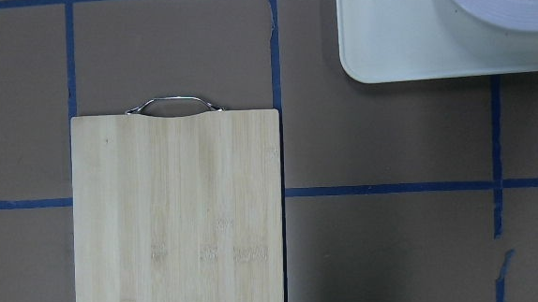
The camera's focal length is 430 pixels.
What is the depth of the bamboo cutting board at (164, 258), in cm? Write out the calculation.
Physical size ≈ 24.8 cm
Edge pixels: (75, 261), (283, 256)
Size in pixels = √((283 - 75)² + (261 - 256)²) = 208 px
Distance from the camera = focal length · physical size / size in pixels = 430 · 24.8 / 208 = 51.3 cm
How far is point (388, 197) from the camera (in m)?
0.487
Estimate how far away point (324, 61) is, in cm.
49.1
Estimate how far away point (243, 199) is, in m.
0.499
